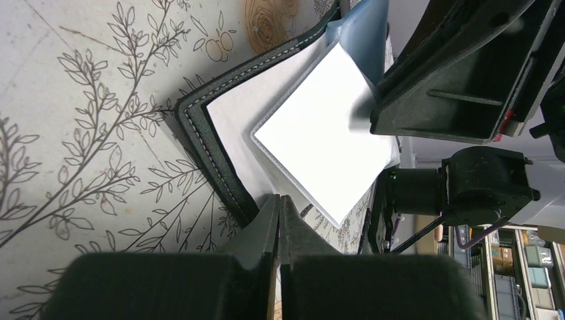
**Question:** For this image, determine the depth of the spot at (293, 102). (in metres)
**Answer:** 0.132 metres.

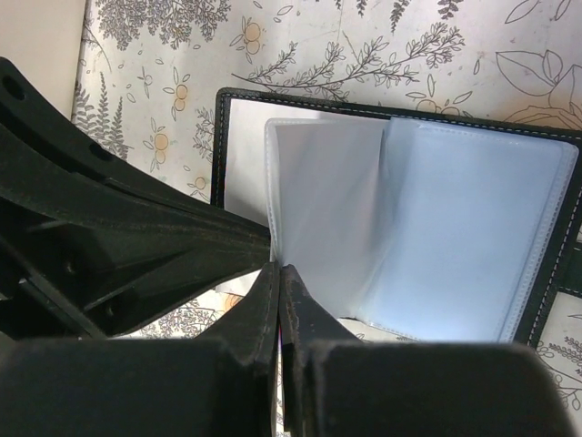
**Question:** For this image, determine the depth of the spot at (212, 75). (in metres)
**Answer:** 0.234 metres.

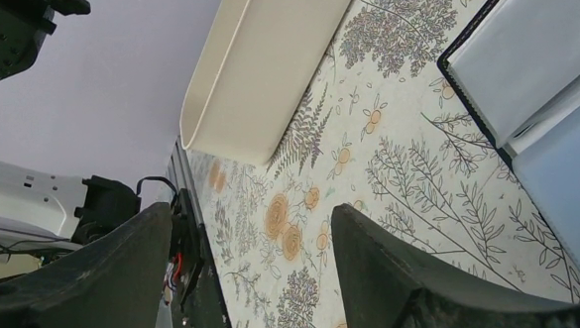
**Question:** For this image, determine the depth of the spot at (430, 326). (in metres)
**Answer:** 0.069 metres.

